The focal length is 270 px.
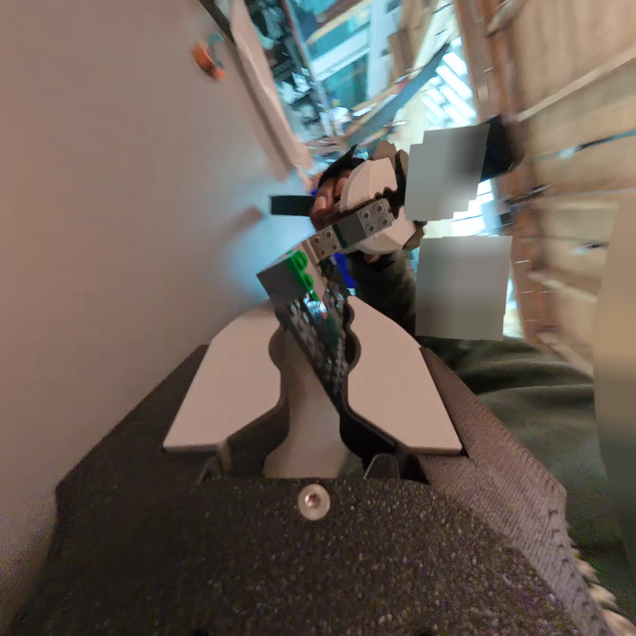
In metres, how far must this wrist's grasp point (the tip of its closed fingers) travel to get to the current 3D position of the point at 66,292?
0.103

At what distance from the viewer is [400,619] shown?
0.037 metres

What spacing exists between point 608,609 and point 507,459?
21.7 centimetres

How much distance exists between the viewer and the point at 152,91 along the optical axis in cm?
19.2

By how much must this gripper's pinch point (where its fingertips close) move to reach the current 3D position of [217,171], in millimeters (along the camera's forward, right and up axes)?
(103, -91, 126)

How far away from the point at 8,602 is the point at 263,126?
548 millimetres

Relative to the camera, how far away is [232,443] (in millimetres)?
63

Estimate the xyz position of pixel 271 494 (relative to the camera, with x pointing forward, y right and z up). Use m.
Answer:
(0.050, -0.009, -0.033)

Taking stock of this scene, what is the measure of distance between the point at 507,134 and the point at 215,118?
10.72 inches

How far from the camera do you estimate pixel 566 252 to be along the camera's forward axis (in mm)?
4072

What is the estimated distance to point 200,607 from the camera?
3.8cm

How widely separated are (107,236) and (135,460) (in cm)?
11.3

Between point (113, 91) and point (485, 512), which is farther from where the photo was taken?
point (113, 91)

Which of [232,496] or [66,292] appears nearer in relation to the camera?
[232,496]

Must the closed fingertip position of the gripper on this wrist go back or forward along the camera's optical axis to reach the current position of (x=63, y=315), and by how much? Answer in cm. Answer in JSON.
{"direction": "back", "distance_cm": 4.5}

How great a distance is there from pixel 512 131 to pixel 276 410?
0.270 meters

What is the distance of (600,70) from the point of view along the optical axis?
245.1 centimetres

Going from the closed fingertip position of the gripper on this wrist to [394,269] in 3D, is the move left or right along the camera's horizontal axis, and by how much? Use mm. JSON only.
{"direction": "right", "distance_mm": 103}

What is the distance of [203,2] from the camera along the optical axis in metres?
0.359

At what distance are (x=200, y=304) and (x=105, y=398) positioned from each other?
7.7cm

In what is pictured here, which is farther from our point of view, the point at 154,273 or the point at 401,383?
the point at 154,273

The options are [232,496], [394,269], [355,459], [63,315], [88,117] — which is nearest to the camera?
[232,496]

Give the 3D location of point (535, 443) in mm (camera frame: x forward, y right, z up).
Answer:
(264, 215, -124)

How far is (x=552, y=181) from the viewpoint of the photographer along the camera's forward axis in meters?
3.894

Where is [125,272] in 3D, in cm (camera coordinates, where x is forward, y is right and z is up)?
(12.7, -9.2, 2.2)

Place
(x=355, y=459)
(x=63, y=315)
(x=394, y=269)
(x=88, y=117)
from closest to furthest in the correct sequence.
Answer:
(x=63, y=315) < (x=88, y=117) < (x=355, y=459) < (x=394, y=269)

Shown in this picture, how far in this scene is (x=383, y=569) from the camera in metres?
0.041
